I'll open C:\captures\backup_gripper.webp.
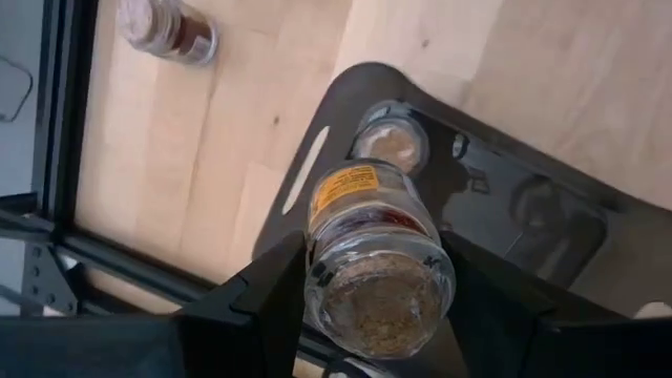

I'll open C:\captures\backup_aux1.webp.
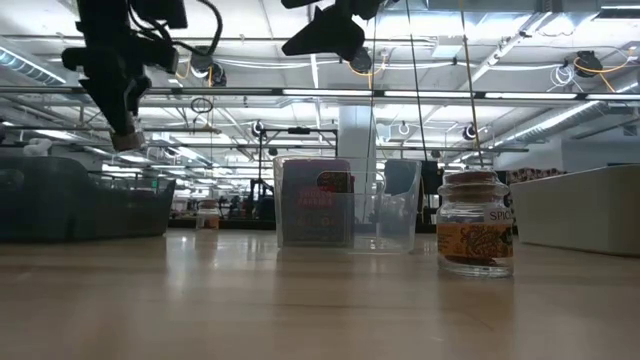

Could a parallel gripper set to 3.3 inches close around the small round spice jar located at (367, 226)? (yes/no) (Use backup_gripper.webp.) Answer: yes
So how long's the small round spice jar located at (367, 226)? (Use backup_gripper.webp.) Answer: approximately 2.4 inches
